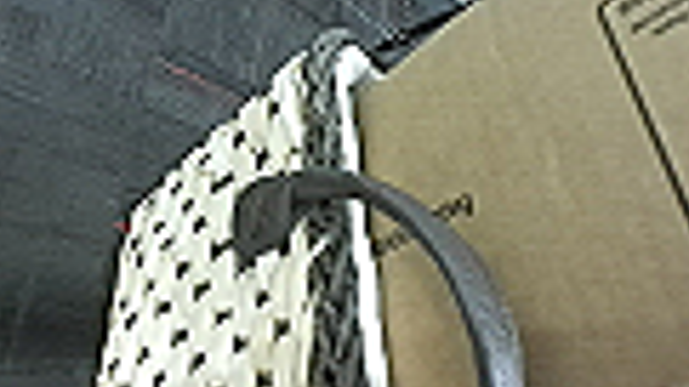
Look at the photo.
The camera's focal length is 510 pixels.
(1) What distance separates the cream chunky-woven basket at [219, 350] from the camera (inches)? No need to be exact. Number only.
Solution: 8
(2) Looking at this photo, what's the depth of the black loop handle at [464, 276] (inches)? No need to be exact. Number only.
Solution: 5
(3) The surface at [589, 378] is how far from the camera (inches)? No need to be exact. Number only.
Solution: 5
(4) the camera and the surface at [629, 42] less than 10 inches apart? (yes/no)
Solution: yes
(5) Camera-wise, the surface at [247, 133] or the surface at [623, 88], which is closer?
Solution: surface at [623, 88]
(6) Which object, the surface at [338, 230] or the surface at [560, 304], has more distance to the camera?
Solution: surface at [338, 230]
